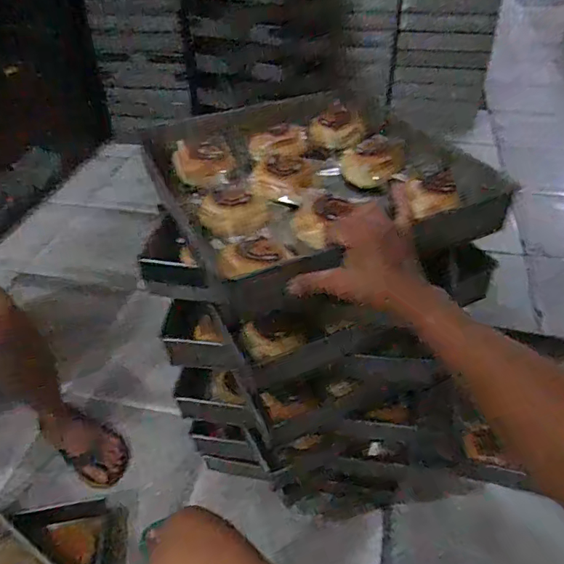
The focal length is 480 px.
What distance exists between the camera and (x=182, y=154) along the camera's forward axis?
30.83 inches

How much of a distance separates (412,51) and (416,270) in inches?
87.10

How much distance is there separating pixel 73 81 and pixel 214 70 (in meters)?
0.637

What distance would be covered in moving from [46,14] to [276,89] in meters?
0.999

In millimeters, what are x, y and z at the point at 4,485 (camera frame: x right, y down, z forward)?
(-613, 451, 1065)

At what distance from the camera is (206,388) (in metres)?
0.865

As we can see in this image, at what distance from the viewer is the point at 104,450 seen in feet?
3.569

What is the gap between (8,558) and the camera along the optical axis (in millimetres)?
852

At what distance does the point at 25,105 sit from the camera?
182.8 cm

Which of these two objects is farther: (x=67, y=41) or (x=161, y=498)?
(x=67, y=41)

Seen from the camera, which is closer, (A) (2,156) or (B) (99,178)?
(A) (2,156)

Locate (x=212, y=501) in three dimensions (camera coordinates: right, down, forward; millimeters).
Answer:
(-143, 454, 994)

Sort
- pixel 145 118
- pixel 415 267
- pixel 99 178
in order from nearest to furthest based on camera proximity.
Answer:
pixel 415 267, pixel 99 178, pixel 145 118

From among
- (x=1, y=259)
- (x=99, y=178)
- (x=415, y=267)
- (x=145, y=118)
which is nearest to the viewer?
(x=415, y=267)

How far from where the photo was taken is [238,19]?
7.191 ft

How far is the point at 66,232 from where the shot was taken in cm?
189.3

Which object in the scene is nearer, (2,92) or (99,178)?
(2,92)

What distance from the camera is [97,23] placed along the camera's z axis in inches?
81.35

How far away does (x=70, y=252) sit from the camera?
189.5 centimetres

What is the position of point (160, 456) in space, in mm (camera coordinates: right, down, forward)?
(-275, 395, 1088)

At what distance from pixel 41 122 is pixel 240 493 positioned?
1619mm

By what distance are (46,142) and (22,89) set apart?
20.1 centimetres

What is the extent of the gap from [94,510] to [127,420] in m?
0.217
